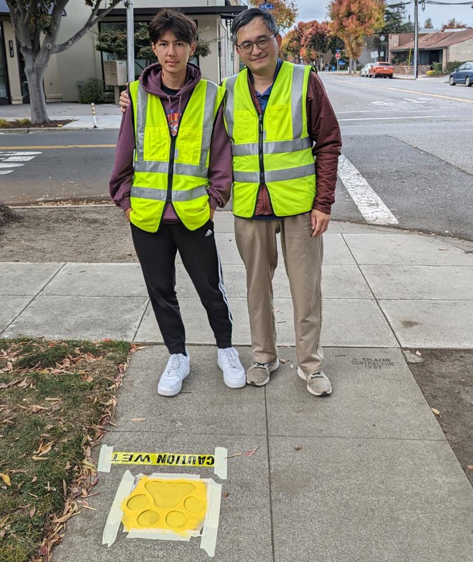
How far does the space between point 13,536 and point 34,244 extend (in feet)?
14.3

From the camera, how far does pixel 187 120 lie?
3.02 m

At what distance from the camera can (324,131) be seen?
304 centimetres

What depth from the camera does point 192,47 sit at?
302 centimetres

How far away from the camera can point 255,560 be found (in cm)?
229

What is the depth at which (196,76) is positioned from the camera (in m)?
3.08

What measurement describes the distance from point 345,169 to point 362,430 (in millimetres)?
8124

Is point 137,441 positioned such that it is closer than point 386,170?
Yes

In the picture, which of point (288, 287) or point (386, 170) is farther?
point (386, 170)

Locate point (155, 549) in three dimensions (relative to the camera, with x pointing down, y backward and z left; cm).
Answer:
(105, -234, 32)

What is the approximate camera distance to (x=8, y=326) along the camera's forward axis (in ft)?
14.1

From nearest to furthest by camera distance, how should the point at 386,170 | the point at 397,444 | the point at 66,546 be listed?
1. the point at 66,546
2. the point at 397,444
3. the point at 386,170

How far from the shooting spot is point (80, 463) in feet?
9.29

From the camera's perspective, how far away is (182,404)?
11.0 ft

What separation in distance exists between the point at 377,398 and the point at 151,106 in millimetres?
2020

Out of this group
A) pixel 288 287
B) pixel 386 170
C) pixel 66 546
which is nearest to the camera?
pixel 66 546

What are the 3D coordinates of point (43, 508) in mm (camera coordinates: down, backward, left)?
(958, -2526, 812)

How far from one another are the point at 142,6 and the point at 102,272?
25823 millimetres

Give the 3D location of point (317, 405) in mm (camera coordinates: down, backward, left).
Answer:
(694, -3333, -454)

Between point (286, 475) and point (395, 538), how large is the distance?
1.85 feet

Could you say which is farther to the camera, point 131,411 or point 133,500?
point 131,411

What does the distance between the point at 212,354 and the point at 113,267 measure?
79.6 inches

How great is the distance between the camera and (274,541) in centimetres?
239
